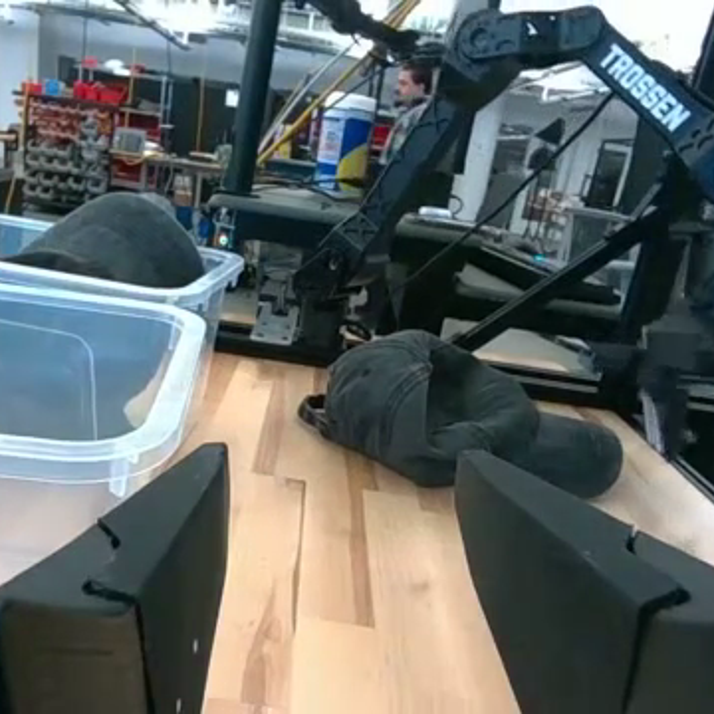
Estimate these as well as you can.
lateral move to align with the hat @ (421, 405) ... 9 centimeters to the right
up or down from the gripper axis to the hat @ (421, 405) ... down
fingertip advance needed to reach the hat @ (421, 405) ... 37 centimeters
